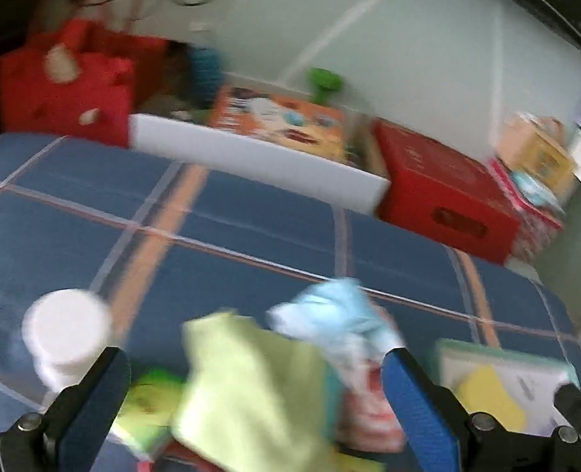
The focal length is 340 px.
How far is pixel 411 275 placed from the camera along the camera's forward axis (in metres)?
0.428

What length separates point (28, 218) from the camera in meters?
0.295

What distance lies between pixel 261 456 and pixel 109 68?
52.1 cm

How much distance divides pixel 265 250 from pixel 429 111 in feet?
1.995

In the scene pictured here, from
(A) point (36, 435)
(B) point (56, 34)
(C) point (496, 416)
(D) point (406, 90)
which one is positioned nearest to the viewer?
(A) point (36, 435)

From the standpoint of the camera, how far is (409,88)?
71.2 centimetres

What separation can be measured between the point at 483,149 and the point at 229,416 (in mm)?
898

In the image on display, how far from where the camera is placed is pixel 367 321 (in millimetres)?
229

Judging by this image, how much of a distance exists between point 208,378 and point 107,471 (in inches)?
4.65

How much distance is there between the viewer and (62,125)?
1.528 ft

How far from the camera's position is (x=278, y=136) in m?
0.556

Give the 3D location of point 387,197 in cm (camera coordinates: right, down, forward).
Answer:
(17.8, -7.1, 60.2)

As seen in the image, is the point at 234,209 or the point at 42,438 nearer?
the point at 42,438

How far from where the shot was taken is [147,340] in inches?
10.14

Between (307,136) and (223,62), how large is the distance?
1.005 feet

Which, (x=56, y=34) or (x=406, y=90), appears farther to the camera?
(x=406, y=90)

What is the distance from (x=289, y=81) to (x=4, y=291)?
68.9cm

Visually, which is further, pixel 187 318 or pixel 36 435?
pixel 187 318

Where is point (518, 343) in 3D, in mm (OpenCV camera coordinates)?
(338, 147, 398)

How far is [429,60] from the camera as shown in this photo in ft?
2.161

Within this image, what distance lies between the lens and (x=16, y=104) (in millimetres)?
426

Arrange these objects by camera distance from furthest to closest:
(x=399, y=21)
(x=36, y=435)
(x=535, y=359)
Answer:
(x=399, y=21) → (x=535, y=359) → (x=36, y=435)

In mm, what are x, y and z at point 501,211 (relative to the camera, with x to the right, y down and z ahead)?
(440, -57, 610)
